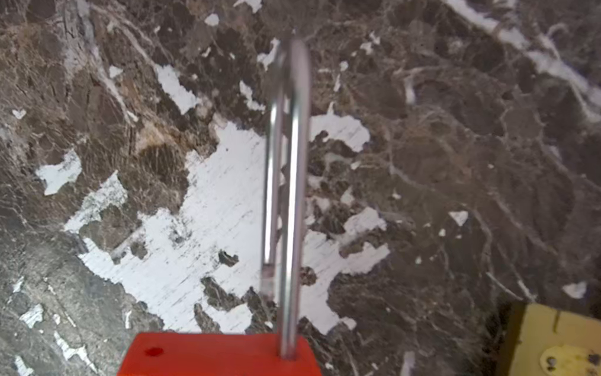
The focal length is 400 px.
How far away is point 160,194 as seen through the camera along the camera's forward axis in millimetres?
180

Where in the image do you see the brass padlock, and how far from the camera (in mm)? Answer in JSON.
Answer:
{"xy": [576, 370], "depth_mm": 164}

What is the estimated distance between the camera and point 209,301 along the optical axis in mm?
173

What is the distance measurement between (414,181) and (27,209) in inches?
7.13

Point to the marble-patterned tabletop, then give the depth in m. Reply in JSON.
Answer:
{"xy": [507, 83], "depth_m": 0.200}

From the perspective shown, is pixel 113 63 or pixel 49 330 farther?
pixel 113 63

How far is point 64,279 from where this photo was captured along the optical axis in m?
0.169

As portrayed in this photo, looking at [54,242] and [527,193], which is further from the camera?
[527,193]

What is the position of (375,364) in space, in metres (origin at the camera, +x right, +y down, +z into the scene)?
(0.032, 0.072, 0.175)

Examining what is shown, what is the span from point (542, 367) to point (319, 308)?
0.083 metres

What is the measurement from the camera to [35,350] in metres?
0.161

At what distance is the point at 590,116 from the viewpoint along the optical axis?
200 mm

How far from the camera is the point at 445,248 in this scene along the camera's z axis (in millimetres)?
186

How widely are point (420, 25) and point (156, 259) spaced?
0.498 feet

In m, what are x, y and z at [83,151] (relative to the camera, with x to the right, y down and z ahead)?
(-0.105, -0.017, 0.180)

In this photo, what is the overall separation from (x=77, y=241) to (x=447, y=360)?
173 mm

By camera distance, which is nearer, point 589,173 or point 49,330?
point 49,330

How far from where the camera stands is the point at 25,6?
0.624ft

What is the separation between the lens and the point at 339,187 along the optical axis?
0.613ft

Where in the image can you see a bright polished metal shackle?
(291, 193)
